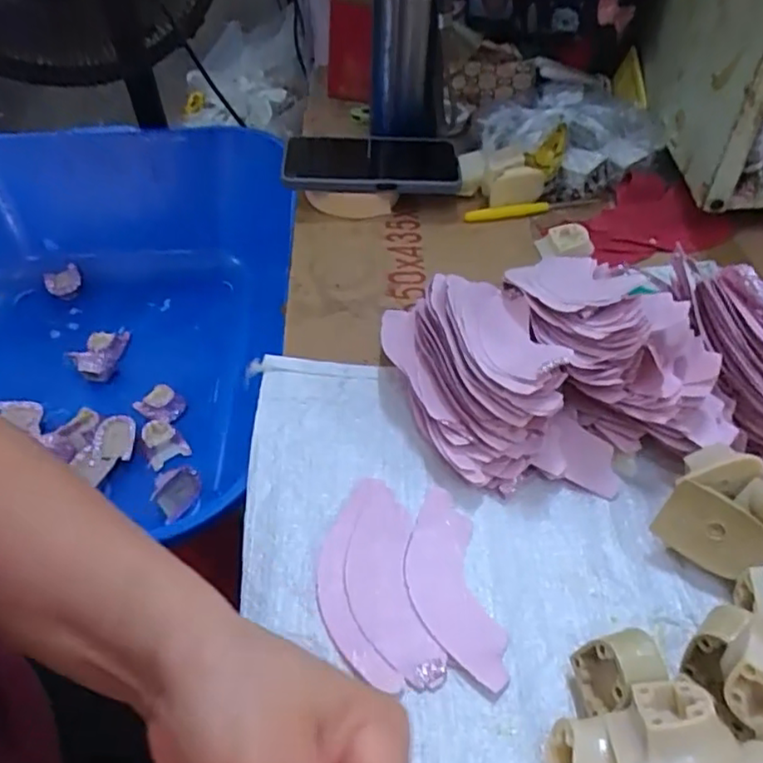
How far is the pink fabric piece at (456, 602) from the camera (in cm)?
36.7
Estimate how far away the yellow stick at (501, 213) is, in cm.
59.3
